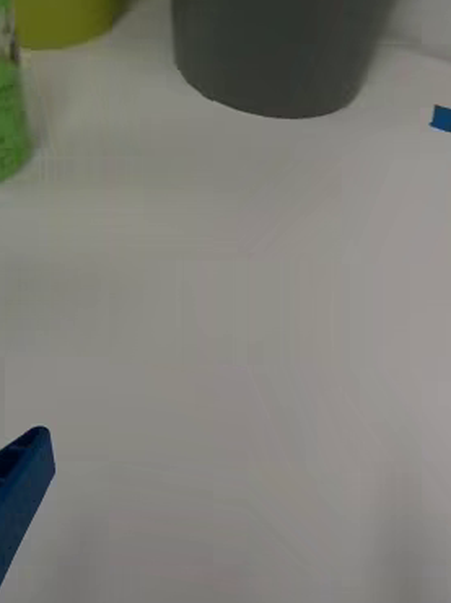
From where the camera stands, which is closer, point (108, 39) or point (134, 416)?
point (134, 416)

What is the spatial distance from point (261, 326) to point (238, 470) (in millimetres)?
80

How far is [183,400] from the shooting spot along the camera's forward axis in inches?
11.97

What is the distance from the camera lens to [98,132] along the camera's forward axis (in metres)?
0.42

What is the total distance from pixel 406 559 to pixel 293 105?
0.32m

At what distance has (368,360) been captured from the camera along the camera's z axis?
1.084ft

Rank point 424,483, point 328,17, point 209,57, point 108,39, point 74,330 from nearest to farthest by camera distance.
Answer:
point 424,483, point 74,330, point 328,17, point 209,57, point 108,39

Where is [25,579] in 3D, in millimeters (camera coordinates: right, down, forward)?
(-73, 102, 249)

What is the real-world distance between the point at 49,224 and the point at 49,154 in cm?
6.3

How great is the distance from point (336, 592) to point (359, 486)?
0.05 m

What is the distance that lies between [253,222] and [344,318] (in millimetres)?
85

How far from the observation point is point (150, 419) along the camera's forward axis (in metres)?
0.30

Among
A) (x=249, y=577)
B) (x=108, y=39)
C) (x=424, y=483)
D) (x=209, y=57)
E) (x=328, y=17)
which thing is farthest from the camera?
(x=108, y=39)

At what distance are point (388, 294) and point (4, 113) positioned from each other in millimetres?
239

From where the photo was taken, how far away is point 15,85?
14.17 inches

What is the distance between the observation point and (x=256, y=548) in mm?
265

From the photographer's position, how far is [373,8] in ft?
1.38

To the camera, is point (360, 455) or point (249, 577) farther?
point (360, 455)

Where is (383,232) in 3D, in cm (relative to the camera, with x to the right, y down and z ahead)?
(10.0, -4.4, 39.6)

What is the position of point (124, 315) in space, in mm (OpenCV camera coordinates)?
(-50, 6, 331)

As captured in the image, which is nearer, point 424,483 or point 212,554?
point 212,554

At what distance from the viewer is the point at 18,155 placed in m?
0.39

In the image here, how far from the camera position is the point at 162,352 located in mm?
319
